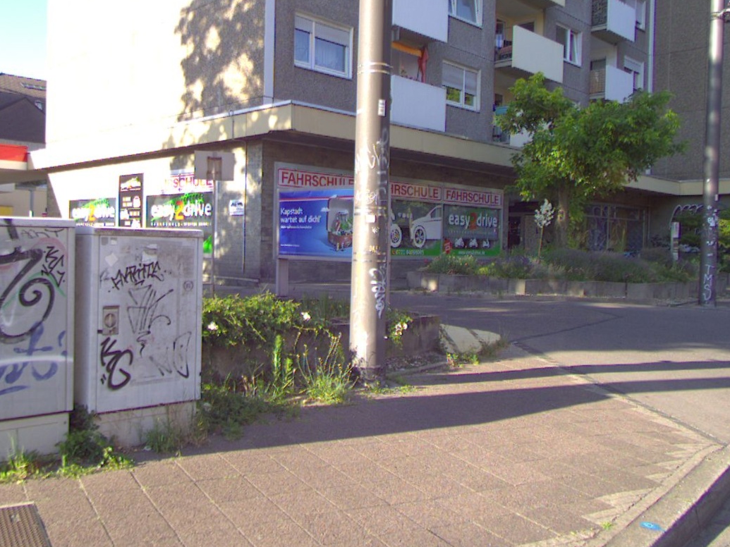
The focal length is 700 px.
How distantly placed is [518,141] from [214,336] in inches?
817

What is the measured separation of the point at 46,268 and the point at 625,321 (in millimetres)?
10371

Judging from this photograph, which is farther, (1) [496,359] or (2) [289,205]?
(2) [289,205]

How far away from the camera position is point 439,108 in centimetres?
2123

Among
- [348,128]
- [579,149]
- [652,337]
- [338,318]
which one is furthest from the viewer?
[579,149]

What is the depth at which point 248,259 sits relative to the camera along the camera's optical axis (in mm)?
17407

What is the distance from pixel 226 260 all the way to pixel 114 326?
45.9 feet

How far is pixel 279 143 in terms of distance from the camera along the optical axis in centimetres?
1734

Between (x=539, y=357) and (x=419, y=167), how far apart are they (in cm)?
1405

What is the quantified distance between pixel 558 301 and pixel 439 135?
6.71m

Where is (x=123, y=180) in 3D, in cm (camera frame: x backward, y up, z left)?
(-2122, 285, 763)

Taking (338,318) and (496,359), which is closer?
(338,318)

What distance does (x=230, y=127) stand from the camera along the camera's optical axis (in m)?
17.1

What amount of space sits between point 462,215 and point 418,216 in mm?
2339

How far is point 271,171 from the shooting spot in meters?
17.2

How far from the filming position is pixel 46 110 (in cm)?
2479

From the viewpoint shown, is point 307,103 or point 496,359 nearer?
point 496,359

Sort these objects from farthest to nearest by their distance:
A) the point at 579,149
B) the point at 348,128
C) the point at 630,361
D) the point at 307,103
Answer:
1. the point at 579,149
2. the point at 348,128
3. the point at 307,103
4. the point at 630,361

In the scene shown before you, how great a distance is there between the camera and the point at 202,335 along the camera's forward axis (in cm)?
570

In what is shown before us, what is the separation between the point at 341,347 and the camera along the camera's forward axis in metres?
7.15

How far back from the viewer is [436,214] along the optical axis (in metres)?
22.7

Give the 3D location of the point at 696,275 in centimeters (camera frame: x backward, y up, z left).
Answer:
(-1970, 0, -828)

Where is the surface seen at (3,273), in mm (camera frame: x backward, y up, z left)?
(-3658, -9, 2022)
